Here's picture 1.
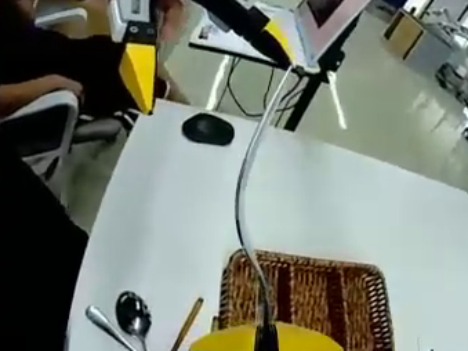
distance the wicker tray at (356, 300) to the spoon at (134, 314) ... 34.7 centimetres
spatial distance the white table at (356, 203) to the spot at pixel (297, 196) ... 14.1 centimetres
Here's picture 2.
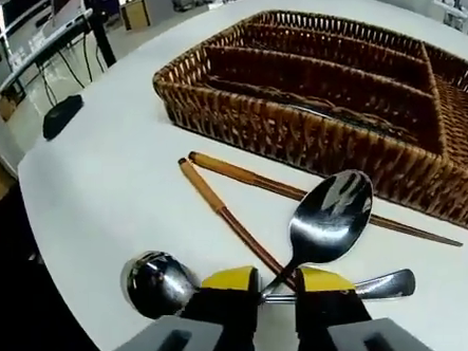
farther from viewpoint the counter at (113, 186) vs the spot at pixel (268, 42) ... The spot at pixel (268, 42)
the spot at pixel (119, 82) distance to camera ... 40.2 centimetres
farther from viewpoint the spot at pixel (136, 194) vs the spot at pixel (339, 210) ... The spot at pixel (136, 194)
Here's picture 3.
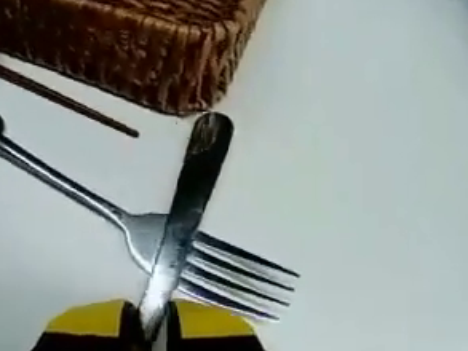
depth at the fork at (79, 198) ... 13.6 centimetres
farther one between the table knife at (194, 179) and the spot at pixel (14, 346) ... The table knife at (194, 179)
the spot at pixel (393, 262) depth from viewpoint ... 16.0 centimetres
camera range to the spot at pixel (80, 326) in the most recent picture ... 8.6 centimetres
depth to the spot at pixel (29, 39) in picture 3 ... 14.6 centimetres
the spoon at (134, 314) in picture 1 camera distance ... 33.5 centimetres
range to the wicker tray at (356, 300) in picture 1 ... 42.1 centimetres
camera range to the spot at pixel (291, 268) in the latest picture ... 14.6 centimetres
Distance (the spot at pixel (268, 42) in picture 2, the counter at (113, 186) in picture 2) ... 27.2 centimetres
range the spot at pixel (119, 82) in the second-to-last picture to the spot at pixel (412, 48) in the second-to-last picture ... 53.1 centimetres
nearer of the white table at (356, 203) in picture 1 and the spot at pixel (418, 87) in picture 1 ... The white table at (356, 203) in picture 1
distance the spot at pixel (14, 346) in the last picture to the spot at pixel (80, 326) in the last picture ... 4.8 centimetres
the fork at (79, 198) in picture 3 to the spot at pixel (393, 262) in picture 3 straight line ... 15.8 centimetres
